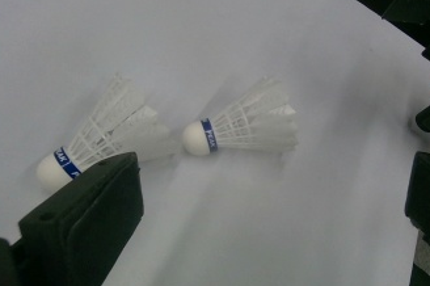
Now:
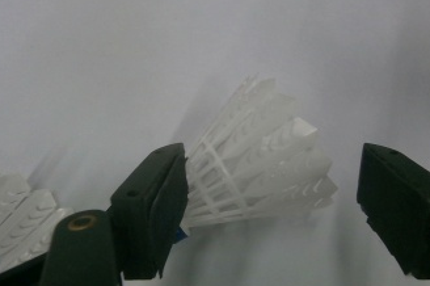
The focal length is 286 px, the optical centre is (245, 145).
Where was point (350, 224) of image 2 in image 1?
[303, 164]
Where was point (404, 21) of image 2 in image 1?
[356, 65]
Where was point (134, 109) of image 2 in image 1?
[192, 78]
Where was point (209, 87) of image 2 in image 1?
[235, 76]
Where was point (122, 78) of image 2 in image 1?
[186, 60]
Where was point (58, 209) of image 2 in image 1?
[148, 120]
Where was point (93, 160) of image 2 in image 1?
[168, 100]
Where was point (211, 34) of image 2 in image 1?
[240, 47]
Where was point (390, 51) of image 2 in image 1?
[343, 81]
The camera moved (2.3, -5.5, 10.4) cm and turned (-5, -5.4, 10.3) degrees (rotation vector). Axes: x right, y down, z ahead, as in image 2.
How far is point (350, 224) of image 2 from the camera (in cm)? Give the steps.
In image 1: (303, 164)
Lens distortion: small
With the camera's turn undone = (303, 164) rotated by (5, 5.4, -10.3) degrees = (332, 126)
Disparity in y = 126 - 224 = -98 px
Pixels from centre = 126 - 145 = -19 px
Depth = (focal length · move down - pixels from centre · move ahead) / disparity = (286 · (-5.5) - (-19) · 10.4) / (-98) = (-1573 - (-197.6)) / (-98) = -1375.4 / (-98) = 14.0 cm
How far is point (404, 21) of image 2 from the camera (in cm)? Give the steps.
In image 1: (356, 65)
Lens distortion: small
With the camera's turn undone = (356, 65) rotated by (5, 5.4, -10.3) degrees = (372, 11)
Disparity in x = 372 - 404 = -32 px
Pixels from centre = 372 - 245 = 127 px
Depth = (focal length · move right - pixels from centre · move ahead) / disparity = (286 · 2.3 - 127 · 10.4) / (-32) = (657.8 - 1320.8) / (-32) = -663 / (-32) = 20.7 cm
